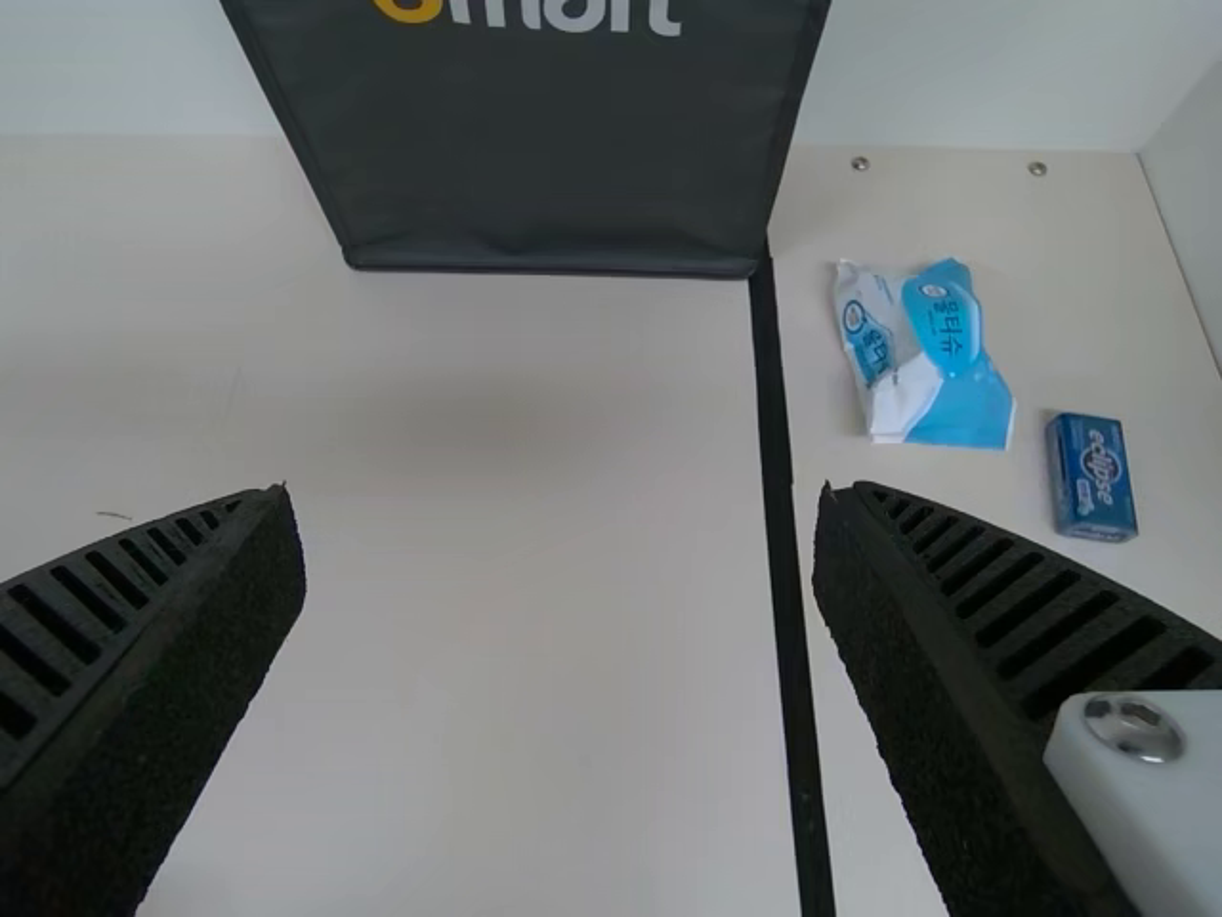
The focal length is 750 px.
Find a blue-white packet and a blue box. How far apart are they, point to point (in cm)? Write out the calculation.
Blue-white packet: at (930, 390), depth ≈ 45.1 cm
Blue box: at (1093, 486), depth ≈ 45.2 cm
Gap across the image ≈ 11.6 cm
Depth gap = 45.2 - 45.1 = 0.1 cm
Total distance = √(gap across the image² + depth gap²) = √(11.6² + 0.1²) = 11.6 cm
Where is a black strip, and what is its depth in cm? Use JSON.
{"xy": [799, 692], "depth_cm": 41.7}
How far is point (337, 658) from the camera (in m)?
0.423
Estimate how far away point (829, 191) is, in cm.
57.8
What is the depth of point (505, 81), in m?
0.403
